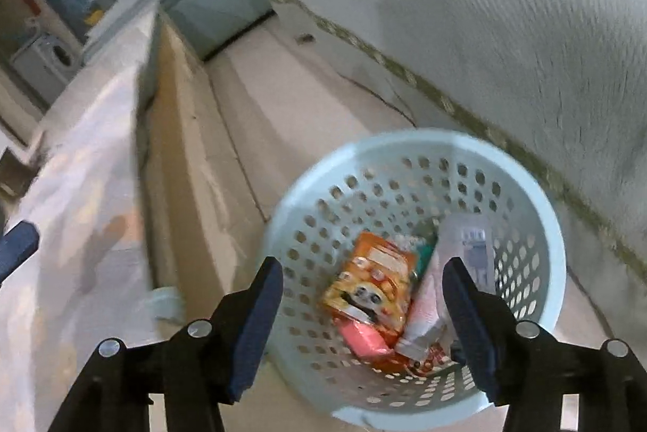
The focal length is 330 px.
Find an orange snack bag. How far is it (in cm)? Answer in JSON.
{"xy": [370, 290], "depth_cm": 33.8}
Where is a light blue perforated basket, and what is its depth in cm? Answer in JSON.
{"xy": [388, 182], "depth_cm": 36.2}
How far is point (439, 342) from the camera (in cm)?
33.1
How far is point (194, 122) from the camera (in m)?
0.50
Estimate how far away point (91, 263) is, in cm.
16.9
